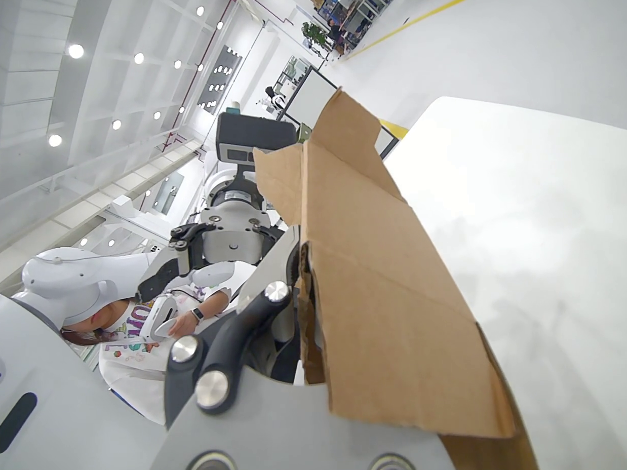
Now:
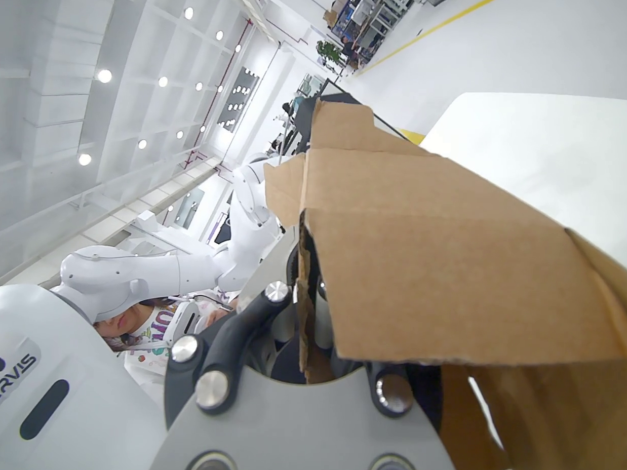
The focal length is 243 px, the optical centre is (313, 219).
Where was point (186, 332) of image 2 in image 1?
[166, 329]
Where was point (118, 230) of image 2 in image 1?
[92, 215]
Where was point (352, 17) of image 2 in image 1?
[339, 0]
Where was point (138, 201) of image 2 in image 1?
[112, 185]
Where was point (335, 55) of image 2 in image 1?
[321, 39]
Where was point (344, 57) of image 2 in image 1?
[330, 41]
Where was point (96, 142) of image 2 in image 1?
[67, 122]
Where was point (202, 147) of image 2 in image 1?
[181, 129]
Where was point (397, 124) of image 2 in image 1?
[381, 115]
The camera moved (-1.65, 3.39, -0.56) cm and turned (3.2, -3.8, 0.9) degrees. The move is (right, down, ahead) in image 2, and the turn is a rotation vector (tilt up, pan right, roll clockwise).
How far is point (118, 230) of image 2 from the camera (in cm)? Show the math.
Same point in image 1: (92, 215)
Lens distortion: too large to triangulate
Depth ≈ 456.1 cm
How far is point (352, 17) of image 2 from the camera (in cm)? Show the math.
Same point in image 1: (339, 0)
Lens distortion: too large to triangulate
Depth ≈ 406.2 cm
